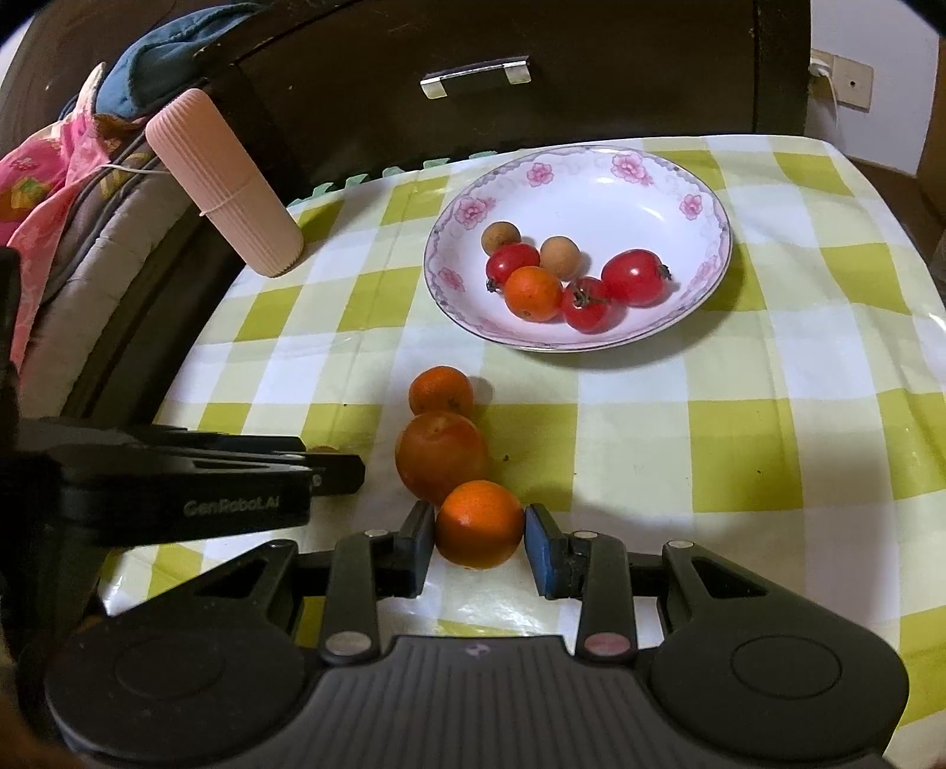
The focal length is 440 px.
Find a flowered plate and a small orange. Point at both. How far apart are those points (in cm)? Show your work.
Flowered plate: pixel (592, 178), depth: about 27.4 cm
Small orange: pixel (533, 293), depth: about 21.9 cm
Difference in the image plane: about 11.8 cm
Depth difference = 27.4 - 21.9 = 5.5 cm
Total distance = sqrt(difference in the image plane^2 + depth difference^2) = sqrt(11.8^2 + 5.5^2) = 13.0 cm
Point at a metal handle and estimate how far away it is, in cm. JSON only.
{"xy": [476, 77], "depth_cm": 27.4}
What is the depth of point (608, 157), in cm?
26.4
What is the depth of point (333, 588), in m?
0.071
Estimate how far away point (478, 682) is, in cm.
4.9
